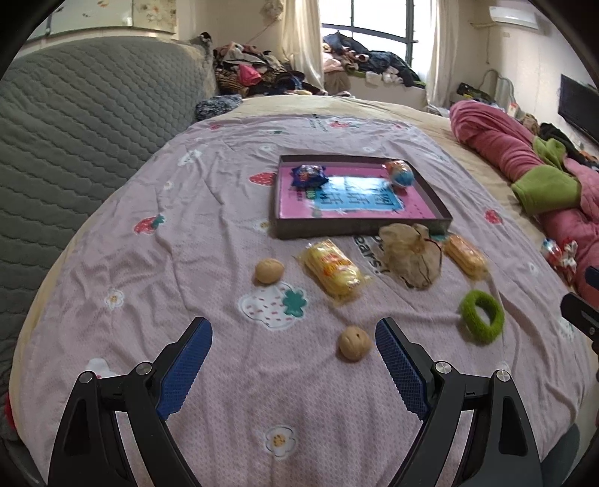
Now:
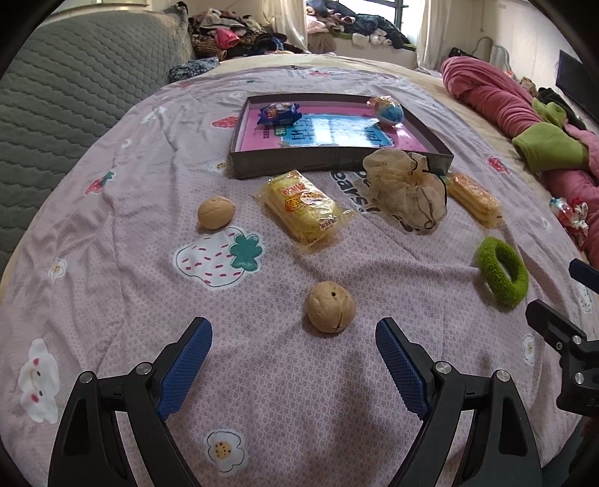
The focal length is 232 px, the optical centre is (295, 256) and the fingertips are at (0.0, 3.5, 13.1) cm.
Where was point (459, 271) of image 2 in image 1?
[445, 318]
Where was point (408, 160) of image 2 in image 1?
[413, 232]
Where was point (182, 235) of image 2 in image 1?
[243, 287]
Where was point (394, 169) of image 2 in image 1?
[402, 241]
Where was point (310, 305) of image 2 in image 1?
[342, 342]
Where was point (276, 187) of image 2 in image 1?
[316, 255]
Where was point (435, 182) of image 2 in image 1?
[433, 248]
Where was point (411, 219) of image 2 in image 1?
[413, 279]
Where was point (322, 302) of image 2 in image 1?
[351, 341]
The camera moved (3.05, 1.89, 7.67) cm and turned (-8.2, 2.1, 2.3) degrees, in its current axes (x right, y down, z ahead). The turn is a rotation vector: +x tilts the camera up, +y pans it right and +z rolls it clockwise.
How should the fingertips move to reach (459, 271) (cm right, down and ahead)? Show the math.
Match in image 1: (445, 318)
Lens distortion: too large to triangulate
Depth by eye ≈ 15.9 cm
Right of the camera ≈ 13.8 cm
Down from the camera ≈ 1.2 cm
From the fingertips = (right, down, depth) − fingertips = (13.8, 1.2, 15.9) − (0.0, 3.5, 13.1) = (13.8, -2.3, 2.8) cm
Would the fingertips close on that exact spot? no
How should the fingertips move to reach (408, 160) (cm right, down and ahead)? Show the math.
Match in image 1: (413, 232)
Lens distortion: too large to triangulate
Depth by eye ≈ 19.4 cm
Right of the camera ≈ 11.0 cm
Down from the camera ≈ -9.5 cm
From the fingertips = (right, down, depth) − fingertips = (11.0, -9.5, 19.4) − (0.0, 3.5, 13.1) = (11.0, -13.0, 6.3) cm
Would the fingertips close on that exact spot? no
